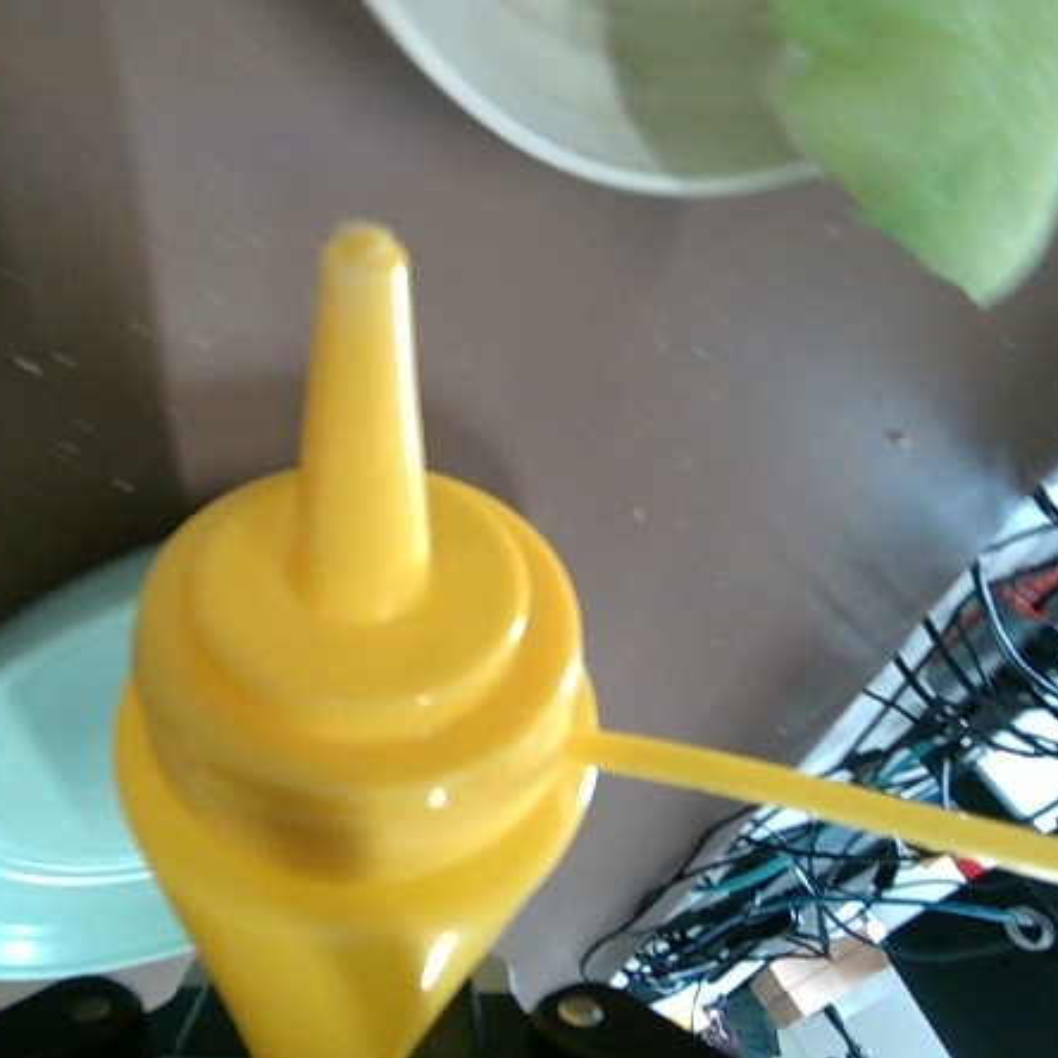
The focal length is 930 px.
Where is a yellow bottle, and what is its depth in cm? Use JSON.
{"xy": [358, 696], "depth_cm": 9.5}
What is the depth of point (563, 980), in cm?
89.3
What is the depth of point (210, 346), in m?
0.178
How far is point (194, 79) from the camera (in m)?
0.143
